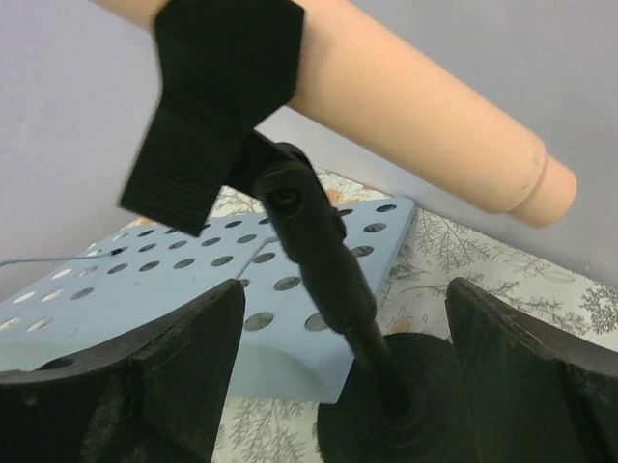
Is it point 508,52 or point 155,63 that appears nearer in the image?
point 508,52

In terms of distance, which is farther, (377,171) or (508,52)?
(377,171)

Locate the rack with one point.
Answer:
(175,290)

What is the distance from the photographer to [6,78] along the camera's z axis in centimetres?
51.0

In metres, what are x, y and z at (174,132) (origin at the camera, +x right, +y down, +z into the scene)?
(-0.038, -0.028, 0.123)

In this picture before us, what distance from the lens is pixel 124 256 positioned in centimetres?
48.4

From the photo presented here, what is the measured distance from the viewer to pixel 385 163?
0.393m

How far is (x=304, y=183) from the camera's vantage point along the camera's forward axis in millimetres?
137

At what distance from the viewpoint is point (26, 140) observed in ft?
1.773

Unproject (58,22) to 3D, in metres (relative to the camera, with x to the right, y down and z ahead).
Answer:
(-0.294, -0.247, 0.519)

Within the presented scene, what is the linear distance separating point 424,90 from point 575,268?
238 mm

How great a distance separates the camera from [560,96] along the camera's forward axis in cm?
21.5

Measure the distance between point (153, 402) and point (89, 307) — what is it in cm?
35.0

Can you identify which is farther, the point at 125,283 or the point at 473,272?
the point at 125,283

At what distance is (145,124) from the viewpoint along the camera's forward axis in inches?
24.02

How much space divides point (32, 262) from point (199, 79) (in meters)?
0.594

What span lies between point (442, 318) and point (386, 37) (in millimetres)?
228

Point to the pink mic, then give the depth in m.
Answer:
(397, 107), 0.114 m

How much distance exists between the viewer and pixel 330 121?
0.118 m
